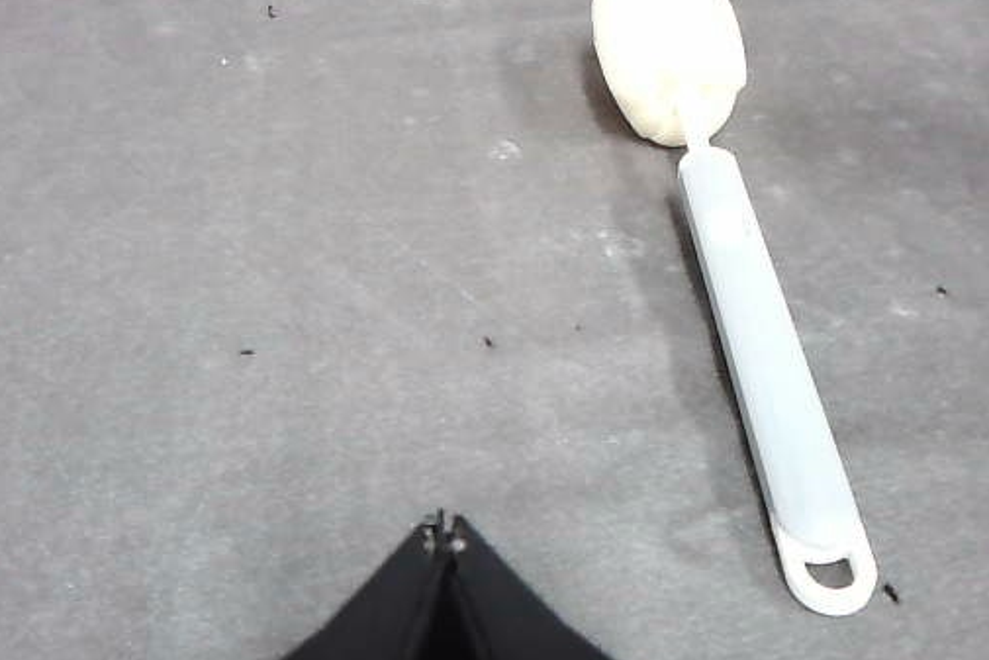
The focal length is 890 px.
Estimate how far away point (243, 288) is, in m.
0.290
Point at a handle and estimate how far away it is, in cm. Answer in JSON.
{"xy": [813, 518], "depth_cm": 21.1}
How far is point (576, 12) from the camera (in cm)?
44.5
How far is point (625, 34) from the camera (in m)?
0.335
